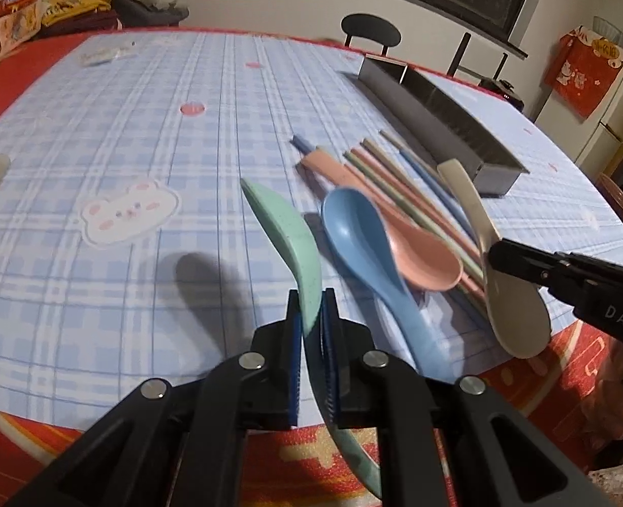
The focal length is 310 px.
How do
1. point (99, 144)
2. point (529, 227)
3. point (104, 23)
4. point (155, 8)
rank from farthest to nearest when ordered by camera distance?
point (155, 8) → point (104, 23) → point (529, 227) → point (99, 144)

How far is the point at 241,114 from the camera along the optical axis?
0.273m

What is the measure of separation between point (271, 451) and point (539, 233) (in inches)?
13.12

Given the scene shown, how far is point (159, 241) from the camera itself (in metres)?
0.165

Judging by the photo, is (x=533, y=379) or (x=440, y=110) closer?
(x=533, y=379)

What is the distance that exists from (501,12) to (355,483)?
219.6cm

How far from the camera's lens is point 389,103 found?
14.57 inches

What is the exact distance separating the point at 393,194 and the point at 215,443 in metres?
0.224

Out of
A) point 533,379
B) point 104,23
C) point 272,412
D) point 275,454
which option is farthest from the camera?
point 104,23

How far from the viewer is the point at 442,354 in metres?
0.162

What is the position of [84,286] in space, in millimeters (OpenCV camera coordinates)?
(-120, 20, 134)

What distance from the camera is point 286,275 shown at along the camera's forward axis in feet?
0.572

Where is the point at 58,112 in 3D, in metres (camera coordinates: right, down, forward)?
(-0.259, -0.135, 0.215)

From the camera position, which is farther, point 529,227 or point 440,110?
point 440,110

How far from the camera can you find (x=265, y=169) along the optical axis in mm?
228

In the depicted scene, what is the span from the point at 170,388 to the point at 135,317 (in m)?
0.082

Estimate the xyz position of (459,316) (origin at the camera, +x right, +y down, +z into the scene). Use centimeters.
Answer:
(9.6, 4.3, 18.5)

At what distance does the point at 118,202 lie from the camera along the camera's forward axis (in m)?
0.173

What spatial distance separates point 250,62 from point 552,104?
2.077 metres

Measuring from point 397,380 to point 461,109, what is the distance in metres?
0.394

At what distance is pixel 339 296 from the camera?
0.572 feet

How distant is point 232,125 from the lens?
0.257m

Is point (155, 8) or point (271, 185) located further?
point (155, 8)
